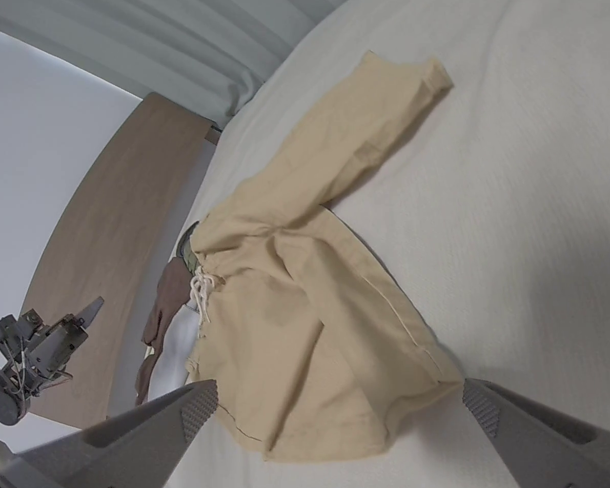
depth of pixel (x=158, y=326) = 57 centimeters.
est. distance pixel (x=158, y=326) to pixel (x=533, y=95) = 73 centimeters.
nearer to lens (pixel (x=308, y=272) / pixel (x=378, y=106)) = Pixel (x=308, y=272).
camera proximity pixel (x=555, y=67) vs pixel (x=168, y=321) = Pixel (x=555, y=67).
